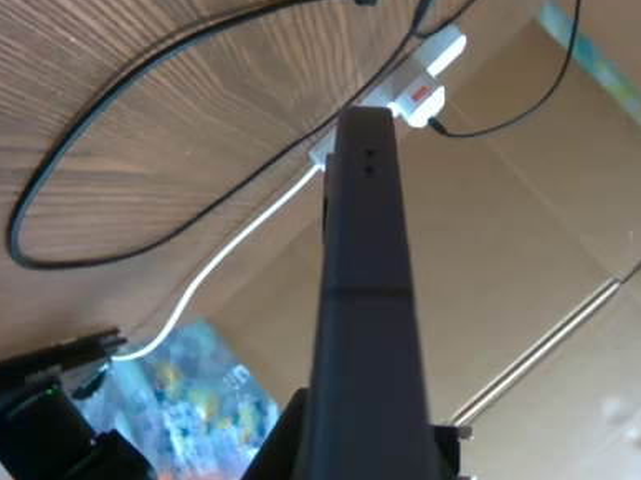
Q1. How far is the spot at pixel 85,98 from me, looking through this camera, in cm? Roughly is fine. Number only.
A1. 25

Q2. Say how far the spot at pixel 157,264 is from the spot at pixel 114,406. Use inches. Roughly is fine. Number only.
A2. 26

